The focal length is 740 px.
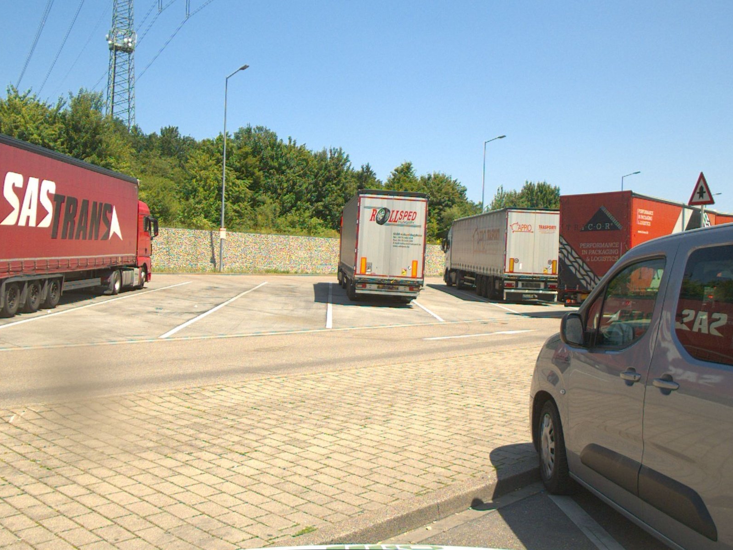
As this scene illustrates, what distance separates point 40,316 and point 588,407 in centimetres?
1671

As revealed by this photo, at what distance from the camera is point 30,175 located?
705 inches

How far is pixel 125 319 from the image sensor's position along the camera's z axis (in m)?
18.4

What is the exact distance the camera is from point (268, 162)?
56.4 meters

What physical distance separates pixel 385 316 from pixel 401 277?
232 inches

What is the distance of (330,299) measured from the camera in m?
29.4

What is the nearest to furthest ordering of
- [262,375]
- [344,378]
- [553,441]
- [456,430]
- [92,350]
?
1. [553,441]
2. [456,430]
3. [344,378]
4. [262,375]
5. [92,350]

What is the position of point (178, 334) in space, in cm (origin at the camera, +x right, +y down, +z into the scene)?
(-410, 124, 1603)

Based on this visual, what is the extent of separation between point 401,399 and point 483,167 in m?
63.3

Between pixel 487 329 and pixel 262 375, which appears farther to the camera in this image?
pixel 487 329

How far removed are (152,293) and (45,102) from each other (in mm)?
22236

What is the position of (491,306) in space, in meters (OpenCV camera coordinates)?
(5.02, 1.19, 29.83)

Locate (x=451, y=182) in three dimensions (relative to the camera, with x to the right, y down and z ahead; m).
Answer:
(8.44, -8.71, 73.45)

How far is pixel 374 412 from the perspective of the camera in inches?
288

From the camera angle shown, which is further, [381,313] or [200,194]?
[200,194]

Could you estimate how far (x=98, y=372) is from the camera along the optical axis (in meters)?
10.2

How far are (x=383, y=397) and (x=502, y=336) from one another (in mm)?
9451

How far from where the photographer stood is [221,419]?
21.6 ft

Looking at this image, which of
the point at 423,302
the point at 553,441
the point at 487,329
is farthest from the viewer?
the point at 423,302

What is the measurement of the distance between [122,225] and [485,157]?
160 feet

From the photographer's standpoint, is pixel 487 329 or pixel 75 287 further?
pixel 75 287

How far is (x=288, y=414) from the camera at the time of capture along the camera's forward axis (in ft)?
23.2

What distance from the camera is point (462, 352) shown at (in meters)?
13.5
